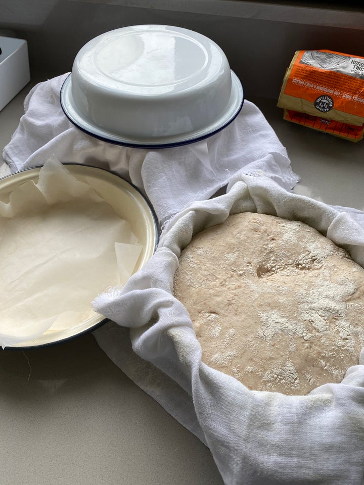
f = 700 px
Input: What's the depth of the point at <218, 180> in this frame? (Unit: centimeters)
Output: About 105.9 cm.
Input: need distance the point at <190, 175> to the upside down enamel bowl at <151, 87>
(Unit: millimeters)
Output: Estimated: 145 mm.
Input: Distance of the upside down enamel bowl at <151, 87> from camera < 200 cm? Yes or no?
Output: yes
